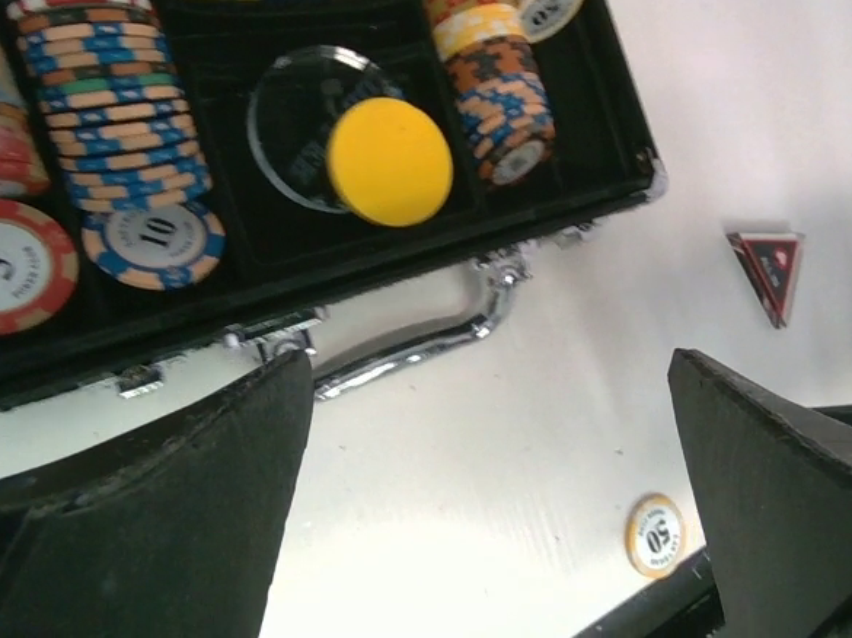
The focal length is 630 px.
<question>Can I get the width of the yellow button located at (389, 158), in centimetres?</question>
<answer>4.9 cm.</answer>
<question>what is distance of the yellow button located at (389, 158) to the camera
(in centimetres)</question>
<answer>24.2 cm.</answer>
